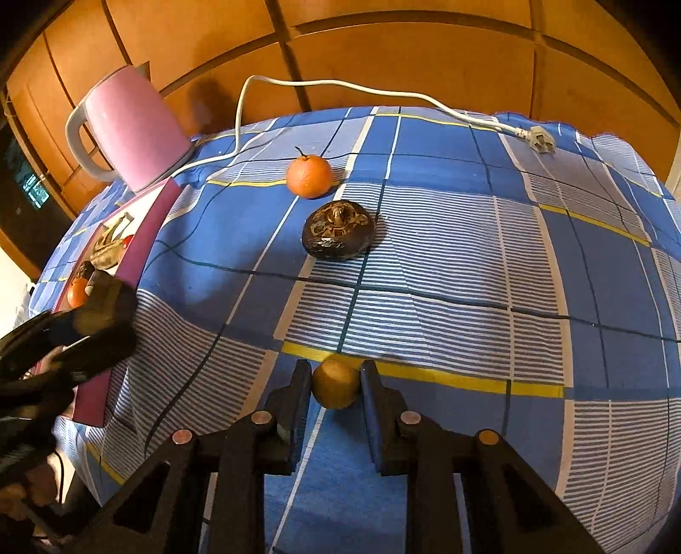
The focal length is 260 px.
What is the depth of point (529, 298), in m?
0.127
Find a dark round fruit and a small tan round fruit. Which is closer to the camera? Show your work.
Dark round fruit: pixel (338, 231), depth ≈ 15.5 cm
Small tan round fruit: pixel (335, 382), depth ≈ 10.8 cm
Depths: 10.8 < 15.5
Answer: small tan round fruit
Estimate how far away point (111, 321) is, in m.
0.087
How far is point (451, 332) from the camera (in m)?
0.129
